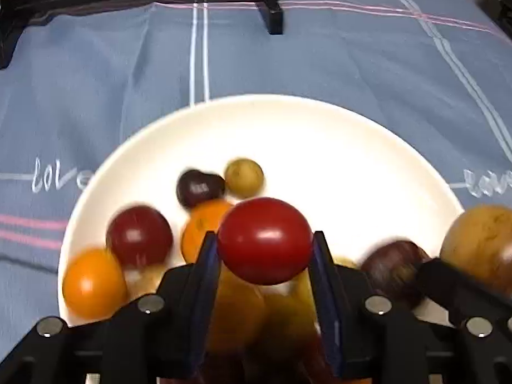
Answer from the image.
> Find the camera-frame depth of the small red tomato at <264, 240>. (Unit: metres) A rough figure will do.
It's roughly 0.10m from the lens.
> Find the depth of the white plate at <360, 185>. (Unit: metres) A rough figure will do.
It's roughly 0.24m from the lens.
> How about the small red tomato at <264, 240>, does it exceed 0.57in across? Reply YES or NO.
YES
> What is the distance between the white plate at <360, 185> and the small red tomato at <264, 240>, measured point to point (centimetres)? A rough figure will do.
About 16cm, straight-line.
